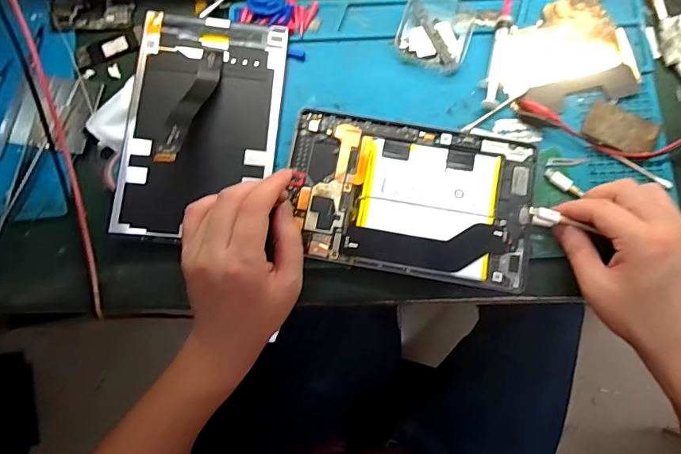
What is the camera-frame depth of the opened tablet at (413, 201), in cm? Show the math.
Edge pixels: (289, 166), (531, 204)
Actual size across the line of sight ≈ 20.5 cm
Size in pixels = √((531 − 289)² + (204 − 166)²) = 245 px
Focal length ≈ 440 px
Depth = focal length × actual size / size in pixels = 440 × 20.5 / 245 = 36.8 cm
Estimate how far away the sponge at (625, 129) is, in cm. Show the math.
Edge pixels: (586, 115), (656, 145)
Actual size across the line of sight ≈ 6.6 cm
Size in pixels = √((656 − 586)² + (145 − 115)²) = 76 px
Depth = focal length × actual size / size in pixels = 440 × 6.6 / 76 = 38.2 cm
